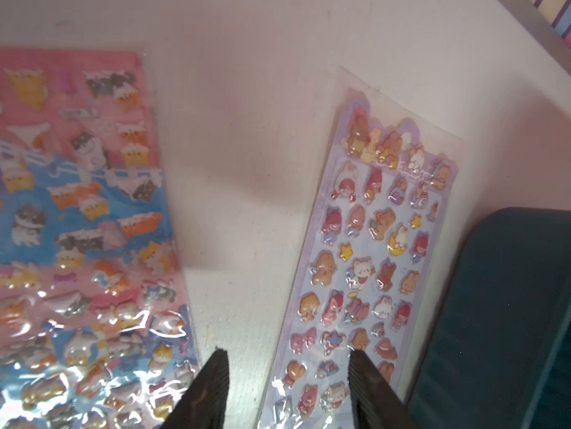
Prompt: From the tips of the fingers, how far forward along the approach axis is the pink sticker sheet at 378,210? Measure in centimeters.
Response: 7.5

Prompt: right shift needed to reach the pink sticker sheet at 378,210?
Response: Yes

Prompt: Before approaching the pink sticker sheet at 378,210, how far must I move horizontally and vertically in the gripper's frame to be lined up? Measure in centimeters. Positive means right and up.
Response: 5.3, 2.3

